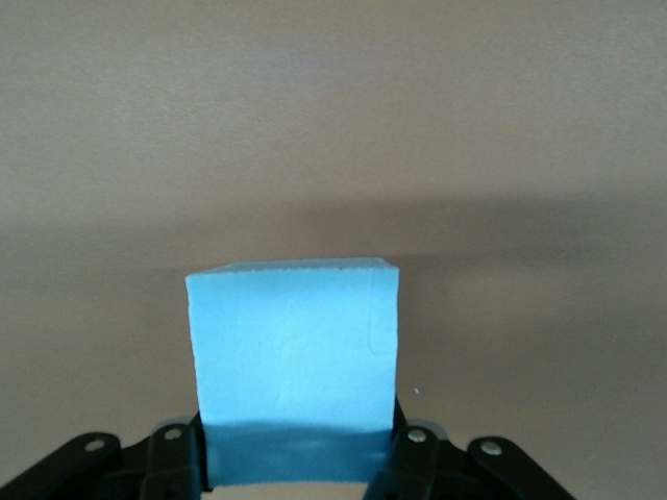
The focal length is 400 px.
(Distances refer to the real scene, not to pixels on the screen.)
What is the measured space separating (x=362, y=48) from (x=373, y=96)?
0.060 feet

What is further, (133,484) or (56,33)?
(56,33)

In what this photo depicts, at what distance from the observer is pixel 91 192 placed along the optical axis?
0.561 feet

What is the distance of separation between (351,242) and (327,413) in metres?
0.076

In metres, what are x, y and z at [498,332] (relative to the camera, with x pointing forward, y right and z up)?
(0.175, 0.071, -0.035)

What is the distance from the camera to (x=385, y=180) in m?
0.164

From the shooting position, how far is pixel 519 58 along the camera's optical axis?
0.499 ft

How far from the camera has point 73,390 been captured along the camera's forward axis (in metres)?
0.192

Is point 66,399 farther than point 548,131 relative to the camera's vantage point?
Yes

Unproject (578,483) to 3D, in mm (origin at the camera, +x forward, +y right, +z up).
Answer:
(189, 115, -110)

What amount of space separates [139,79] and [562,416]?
23.4 cm

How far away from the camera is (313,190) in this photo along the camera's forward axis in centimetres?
16.6

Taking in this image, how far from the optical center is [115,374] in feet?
0.621

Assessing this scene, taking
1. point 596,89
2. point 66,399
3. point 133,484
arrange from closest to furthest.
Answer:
point 133,484 < point 596,89 < point 66,399

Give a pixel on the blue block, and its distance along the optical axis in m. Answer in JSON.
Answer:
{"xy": [294, 360], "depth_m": 0.111}

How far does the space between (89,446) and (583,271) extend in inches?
7.30

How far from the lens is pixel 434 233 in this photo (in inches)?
6.61

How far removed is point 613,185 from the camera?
6.30 inches
